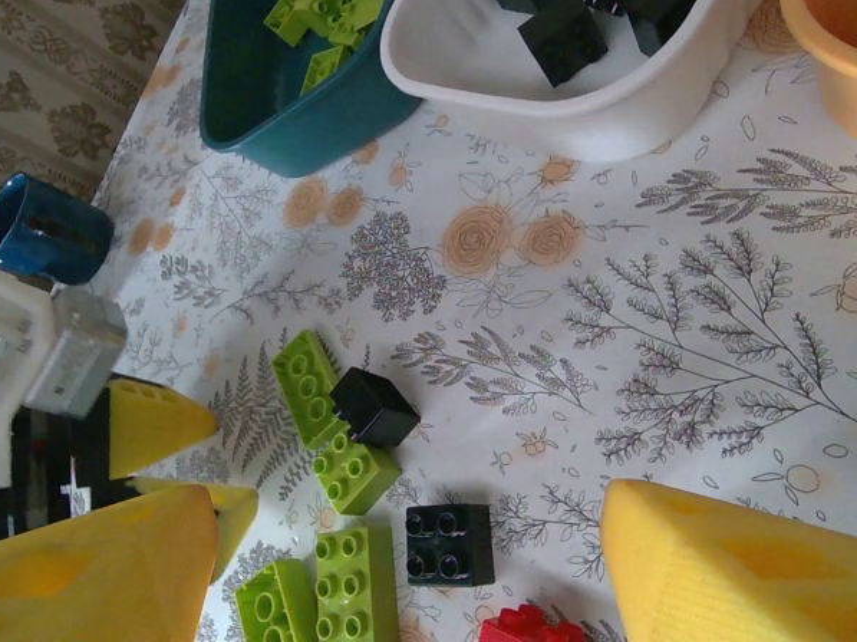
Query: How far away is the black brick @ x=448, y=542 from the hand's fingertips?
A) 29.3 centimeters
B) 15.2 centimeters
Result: B) 15.2 centimeters
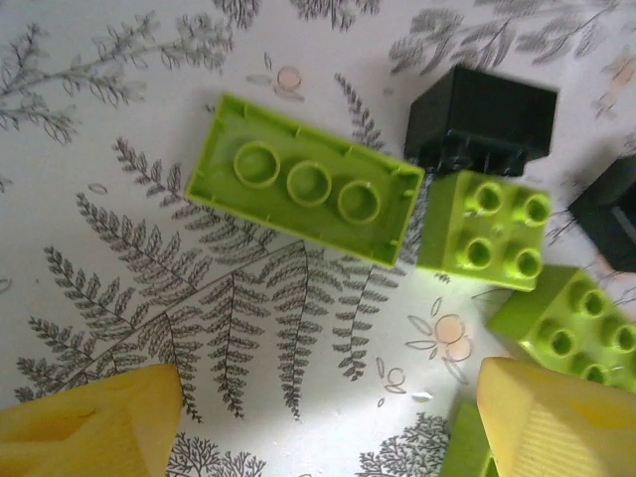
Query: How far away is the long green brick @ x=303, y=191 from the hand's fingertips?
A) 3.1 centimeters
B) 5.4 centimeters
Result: B) 5.4 centimeters
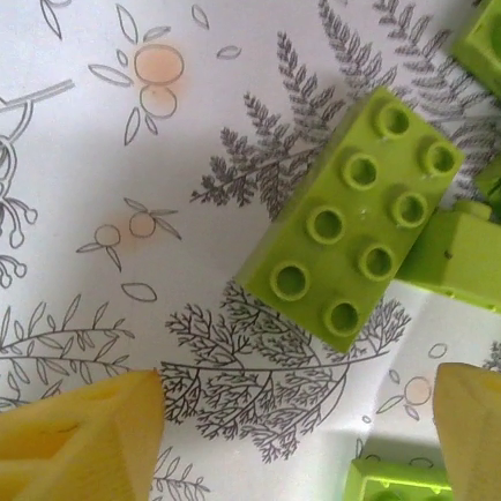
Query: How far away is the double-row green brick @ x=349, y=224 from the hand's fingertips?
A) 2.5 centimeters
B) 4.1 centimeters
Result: B) 4.1 centimeters
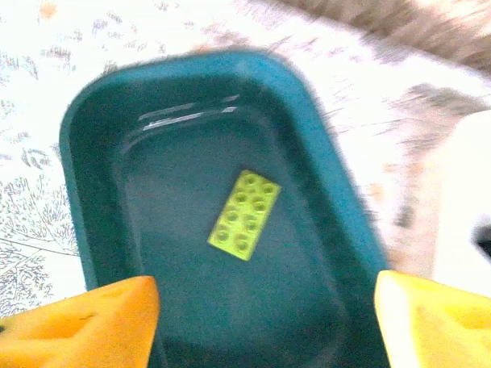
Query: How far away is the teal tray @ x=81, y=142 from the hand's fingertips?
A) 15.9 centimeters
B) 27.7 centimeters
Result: A) 15.9 centimeters
